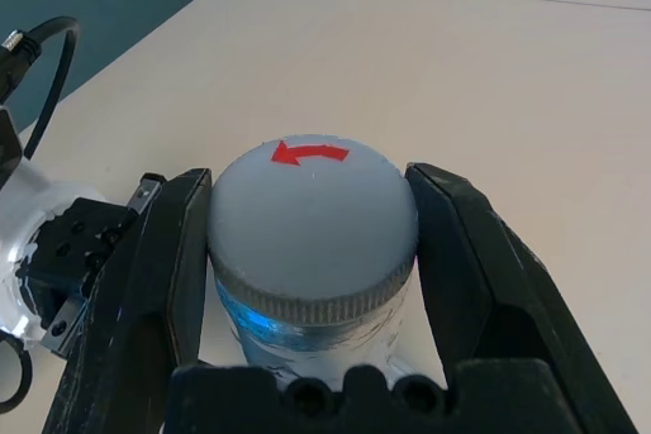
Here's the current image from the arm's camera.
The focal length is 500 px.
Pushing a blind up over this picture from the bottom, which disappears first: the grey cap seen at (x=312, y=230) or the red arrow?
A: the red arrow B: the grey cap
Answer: B
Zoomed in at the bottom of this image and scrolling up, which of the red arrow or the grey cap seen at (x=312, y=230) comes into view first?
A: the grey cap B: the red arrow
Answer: A
